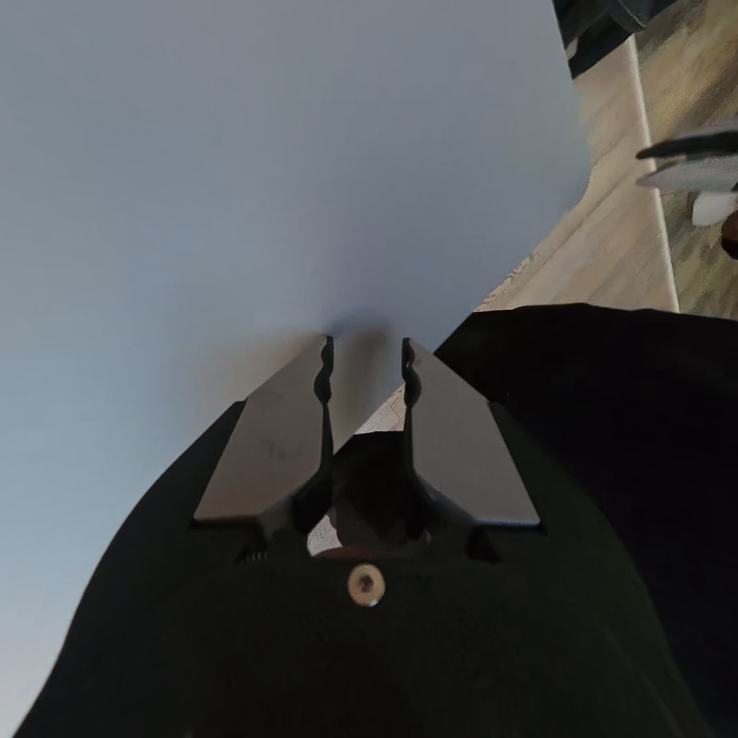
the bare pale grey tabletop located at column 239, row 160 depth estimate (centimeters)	12.4
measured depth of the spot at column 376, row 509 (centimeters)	21.9
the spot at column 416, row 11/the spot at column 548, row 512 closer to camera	spot at column 548, row 512
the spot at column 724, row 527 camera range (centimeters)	12.9
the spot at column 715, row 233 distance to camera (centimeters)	205.5
